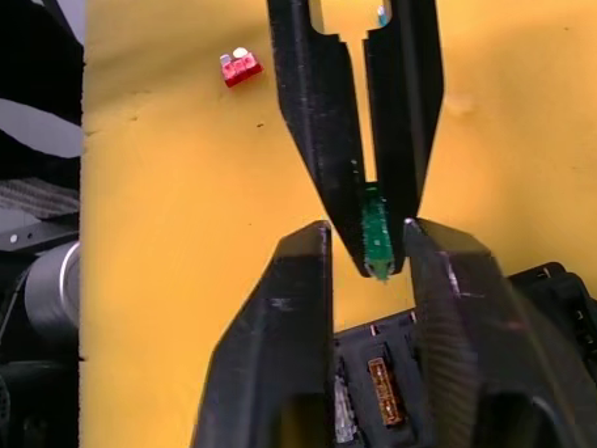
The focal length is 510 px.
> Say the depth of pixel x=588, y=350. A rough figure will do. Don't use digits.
One hundred forty-three millimetres
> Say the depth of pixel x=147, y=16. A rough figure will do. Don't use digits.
Two hundred eighty-two millimetres
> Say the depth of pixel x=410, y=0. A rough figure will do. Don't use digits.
One hundred millimetres
